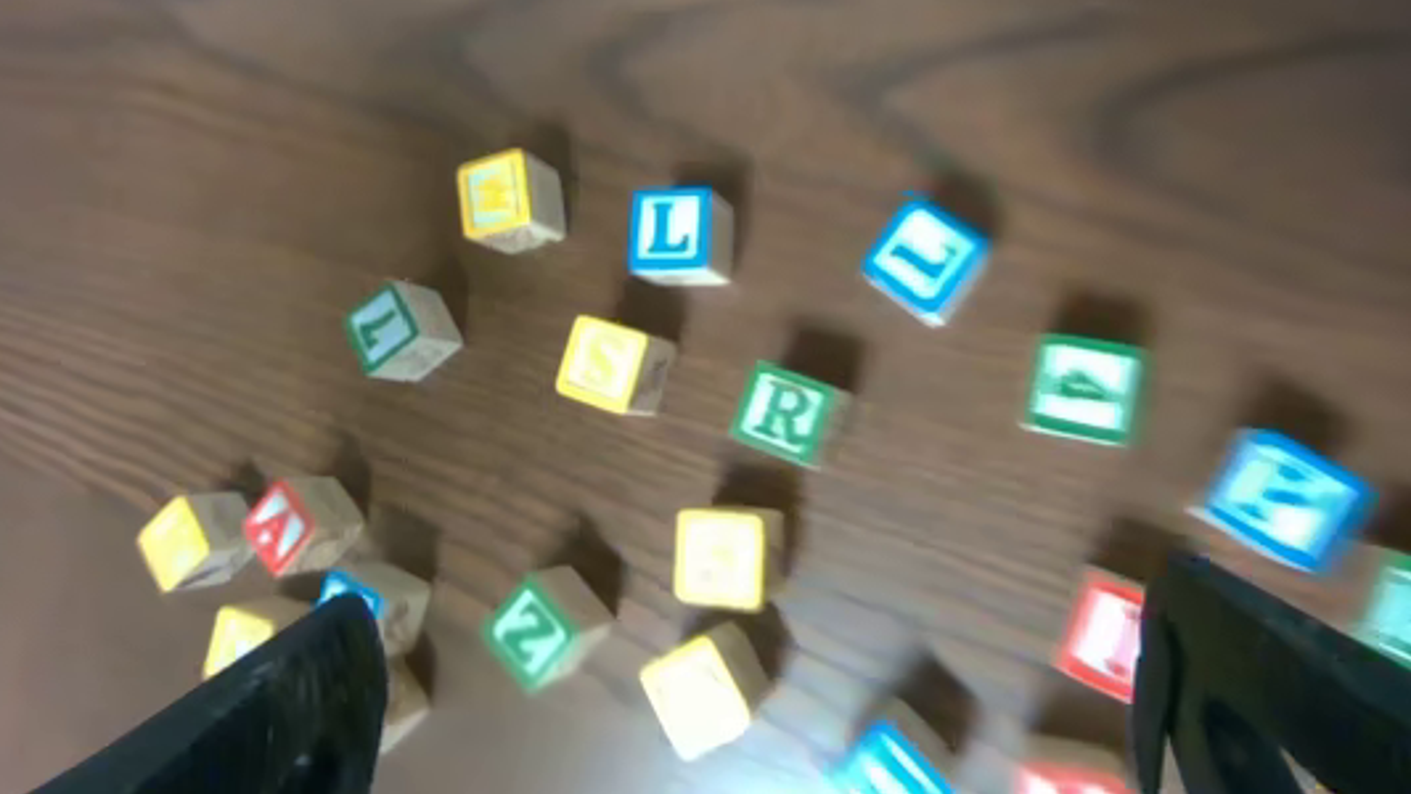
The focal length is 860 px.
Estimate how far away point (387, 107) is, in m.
0.398
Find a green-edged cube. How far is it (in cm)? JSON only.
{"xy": [1089, 377], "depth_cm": 26.1}
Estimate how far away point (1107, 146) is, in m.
0.297
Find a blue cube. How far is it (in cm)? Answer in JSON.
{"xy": [922, 265], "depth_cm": 28.2}
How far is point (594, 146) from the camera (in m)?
0.361
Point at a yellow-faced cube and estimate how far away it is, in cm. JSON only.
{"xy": [724, 535], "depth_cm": 29.0}
